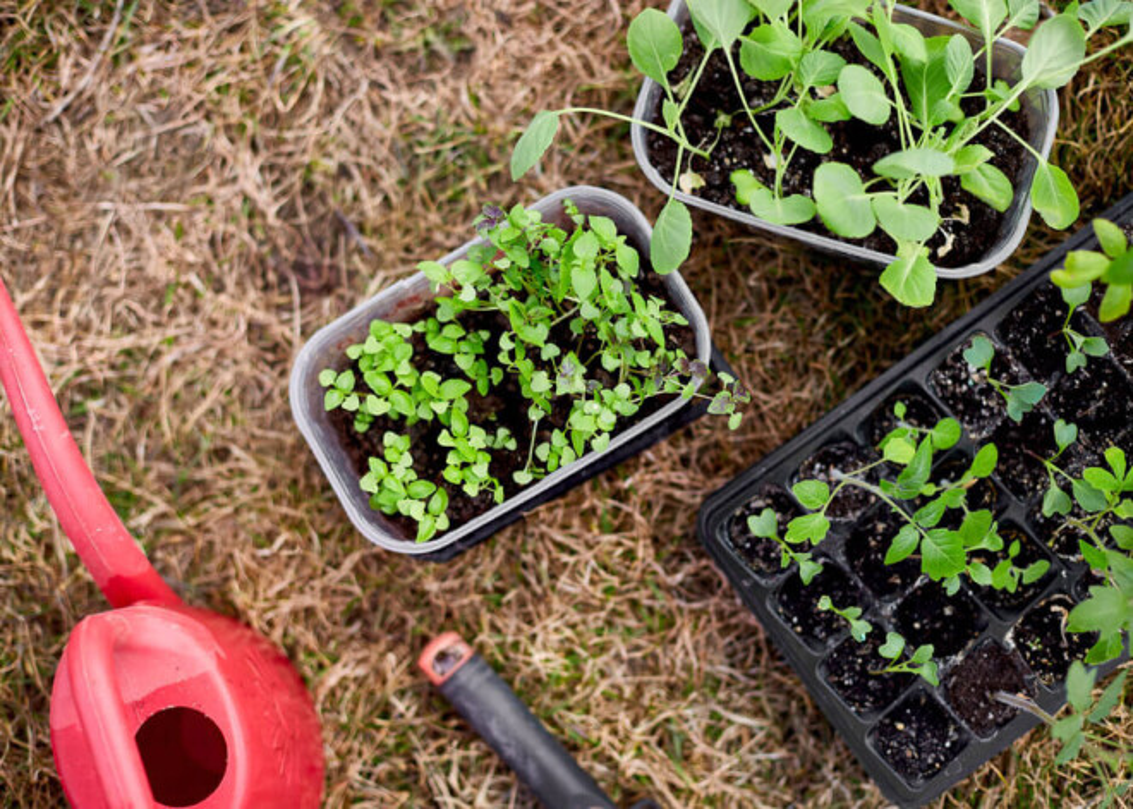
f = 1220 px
[INFO] depth reading for the green seedling leaf at [915, 164]: 54 cm
[INFO] shallower of the leafy green sprout at [1001, 387] and the point at [36, 189]: the leafy green sprout at [1001, 387]
[INFO] proximity winner the point at [1001, 227] vs the point at [472, 69]: the point at [1001, 227]
